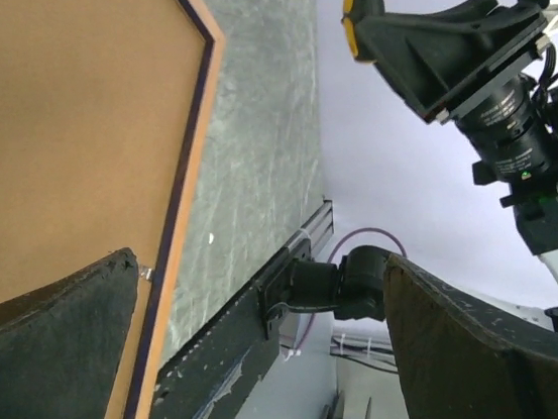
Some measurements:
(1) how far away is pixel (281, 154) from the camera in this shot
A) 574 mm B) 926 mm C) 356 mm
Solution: A
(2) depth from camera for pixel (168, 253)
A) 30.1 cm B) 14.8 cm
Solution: A
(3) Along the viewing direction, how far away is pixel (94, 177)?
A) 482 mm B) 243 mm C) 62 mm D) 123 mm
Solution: B
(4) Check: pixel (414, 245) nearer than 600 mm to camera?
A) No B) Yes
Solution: A
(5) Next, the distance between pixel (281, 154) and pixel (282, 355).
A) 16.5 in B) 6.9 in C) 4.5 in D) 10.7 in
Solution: D
